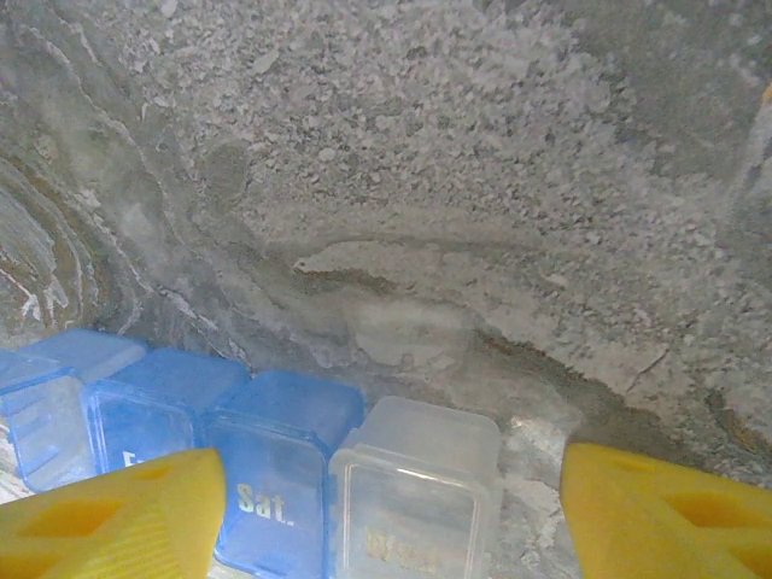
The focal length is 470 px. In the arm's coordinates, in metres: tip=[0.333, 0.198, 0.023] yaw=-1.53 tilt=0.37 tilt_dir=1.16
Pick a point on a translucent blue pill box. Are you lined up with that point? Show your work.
Translucent blue pill box: at (142, 410)
Where the gripper would land: (392, 468)
Gap right in the picture ≈ -0.050 m
Gap up in the picture ≈ 0.011 m
Picture right, in the arm's axes = (cos(yaw), sin(yaw)) = (cos(-1.53), sin(-1.53)) = (0.041, -0.999)
Picture up, in the arm's axes = (-sin(yaw), cos(yaw)) = (0.999, 0.041)
Move = gap right × picture right + gap up × picture up = -0.050 × (0.041, -0.999) + 0.011 × (0.999, 0.041) = (0.009, 0.050) m
Target = tip + move = (0.333, 0.198) + (0.009, 0.050) = (0.342, 0.248) m
Length of the move = √(0.009² + 0.050²) = 0.051 m
Lined up (within 0.02 m)? 0.051 ≥ 0.02, so no
